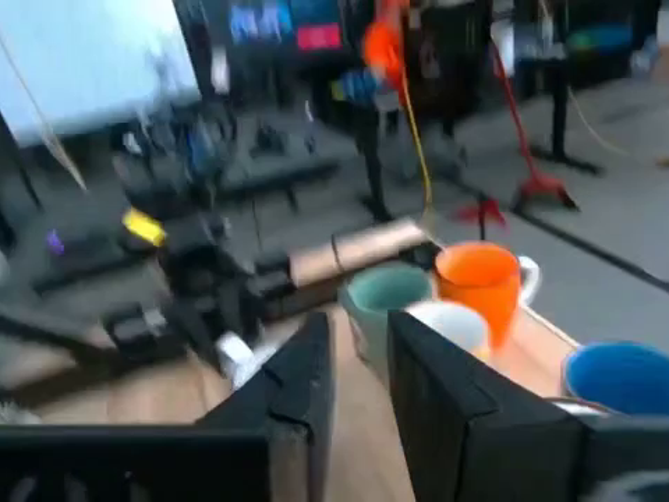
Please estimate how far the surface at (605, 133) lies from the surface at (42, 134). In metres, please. 4.12 m
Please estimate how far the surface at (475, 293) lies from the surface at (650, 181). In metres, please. 2.93 m
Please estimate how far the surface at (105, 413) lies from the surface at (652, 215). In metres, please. 2.74 m
